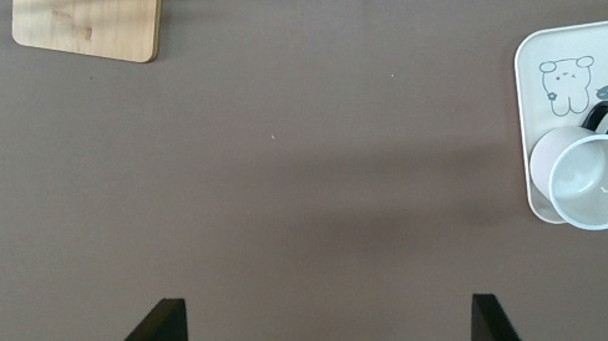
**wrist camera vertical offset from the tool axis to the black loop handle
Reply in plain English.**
Viewed through the wrist-mounted camera, the black loop handle is displaced vertically from the gripper's boresight by 5.0 centimetres up.

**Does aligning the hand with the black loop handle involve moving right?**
Yes

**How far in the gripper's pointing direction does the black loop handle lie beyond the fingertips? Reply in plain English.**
The gripper's remaining advance to be level with the black loop handle is 35.0 centimetres.

